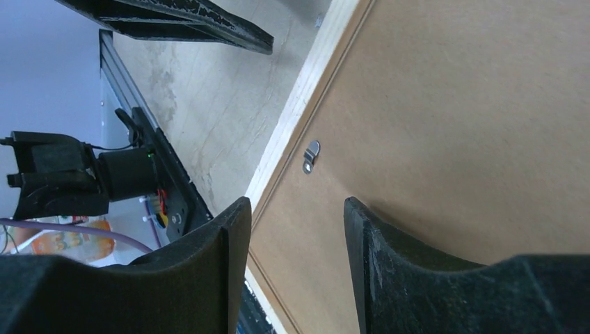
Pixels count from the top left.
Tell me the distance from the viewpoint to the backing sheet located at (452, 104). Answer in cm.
It's roughly 12.4 centimetres from the lens.

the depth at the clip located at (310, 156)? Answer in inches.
The depth is 7.2 inches.

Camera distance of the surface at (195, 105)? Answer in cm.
Close to 30.7 centimetres.

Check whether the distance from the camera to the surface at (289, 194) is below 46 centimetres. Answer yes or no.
Yes.

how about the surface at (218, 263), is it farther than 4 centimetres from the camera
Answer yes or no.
Yes.

